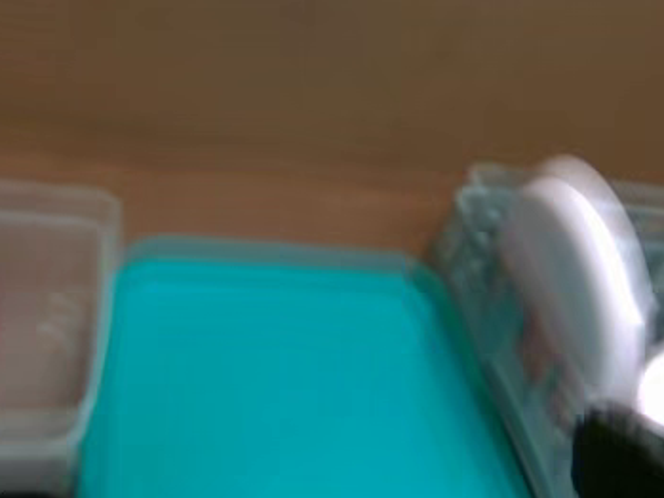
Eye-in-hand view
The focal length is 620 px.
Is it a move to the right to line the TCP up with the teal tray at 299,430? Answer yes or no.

Yes

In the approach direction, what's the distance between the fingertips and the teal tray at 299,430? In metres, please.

Looks like 0.273m.

